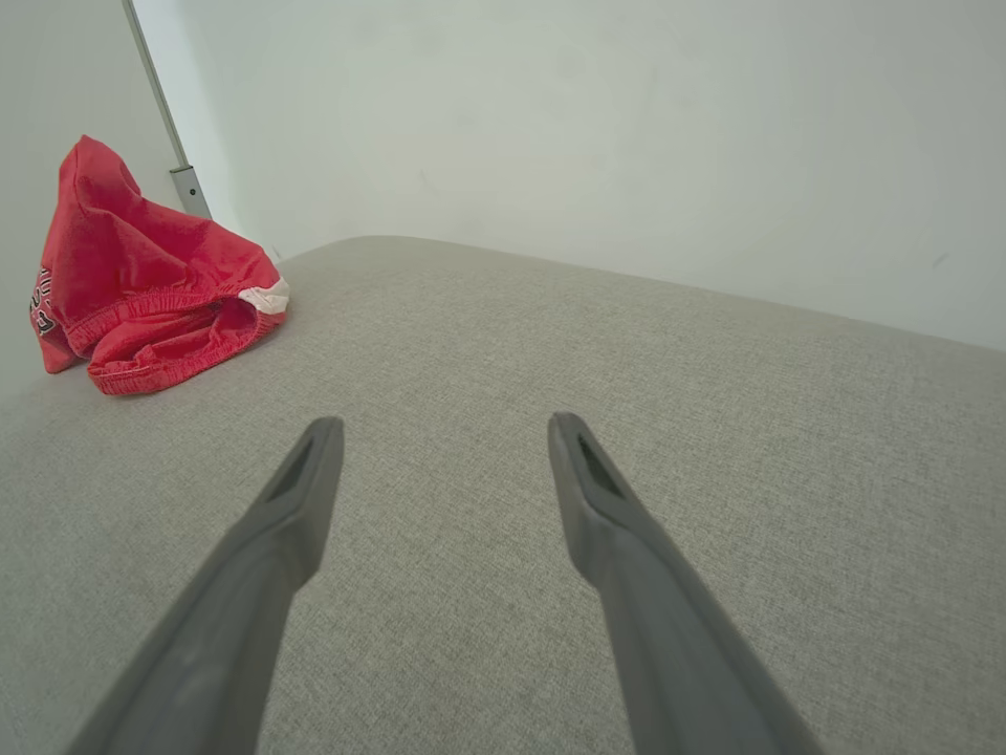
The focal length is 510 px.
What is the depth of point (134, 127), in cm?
92.2
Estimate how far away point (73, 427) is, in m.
0.35
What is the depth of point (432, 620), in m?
0.20
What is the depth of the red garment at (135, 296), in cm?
38.3
